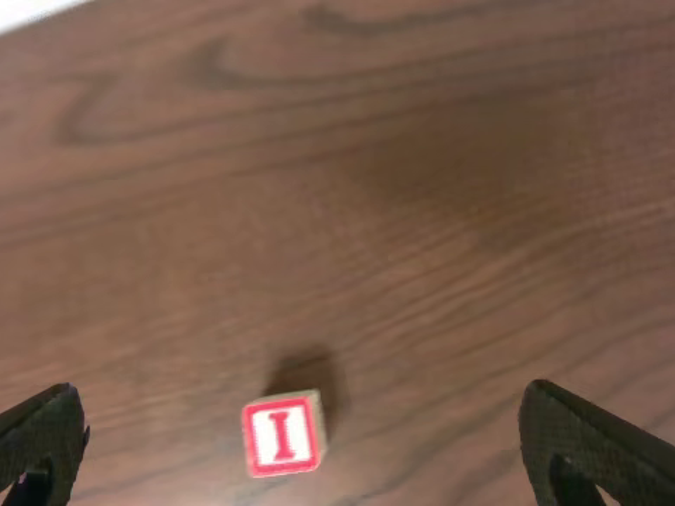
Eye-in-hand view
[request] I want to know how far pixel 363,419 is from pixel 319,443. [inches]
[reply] 1.1
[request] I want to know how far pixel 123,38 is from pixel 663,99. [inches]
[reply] 11.8
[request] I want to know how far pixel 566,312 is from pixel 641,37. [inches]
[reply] 5.7
